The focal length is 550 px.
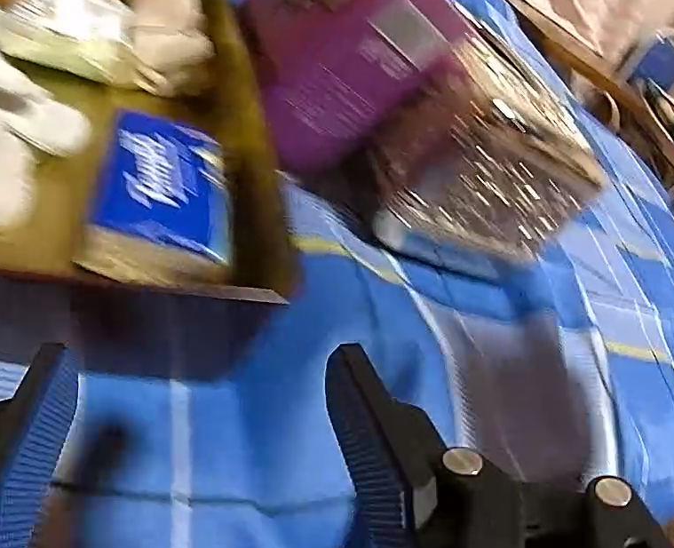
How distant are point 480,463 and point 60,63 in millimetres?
242

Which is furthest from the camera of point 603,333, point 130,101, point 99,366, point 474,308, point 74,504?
point 603,333

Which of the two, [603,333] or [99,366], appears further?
[603,333]

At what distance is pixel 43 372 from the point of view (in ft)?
0.317

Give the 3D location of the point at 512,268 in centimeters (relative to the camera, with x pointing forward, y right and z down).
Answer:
(32.6, 10.9, -0.1)

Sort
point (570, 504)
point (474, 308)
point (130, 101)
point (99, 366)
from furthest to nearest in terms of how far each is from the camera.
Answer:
1. point (474, 308)
2. point (130, 101)
3. point (99, 366)
4. point (570, 504)

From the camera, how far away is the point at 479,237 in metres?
0.289

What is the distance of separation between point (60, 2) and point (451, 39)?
193 mm

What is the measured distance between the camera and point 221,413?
18.5 cm

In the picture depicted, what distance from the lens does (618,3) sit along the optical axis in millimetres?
1445

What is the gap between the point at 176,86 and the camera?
0.885ft

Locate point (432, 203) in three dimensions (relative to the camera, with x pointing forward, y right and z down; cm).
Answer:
(26.5, 4.7, -3.3)

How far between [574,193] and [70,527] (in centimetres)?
27.9

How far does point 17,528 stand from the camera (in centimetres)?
7.1

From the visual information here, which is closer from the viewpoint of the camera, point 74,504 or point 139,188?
point 74,504

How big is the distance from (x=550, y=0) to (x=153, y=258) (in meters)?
1.614

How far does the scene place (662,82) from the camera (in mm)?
1940

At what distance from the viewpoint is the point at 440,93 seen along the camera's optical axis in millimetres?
250

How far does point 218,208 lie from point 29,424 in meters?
0.128

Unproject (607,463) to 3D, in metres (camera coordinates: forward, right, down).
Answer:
(0.294, 0.172, 0.117)

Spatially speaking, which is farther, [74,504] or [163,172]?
[163,172]

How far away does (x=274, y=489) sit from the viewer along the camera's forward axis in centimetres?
18.1

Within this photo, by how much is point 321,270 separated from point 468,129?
0.091m
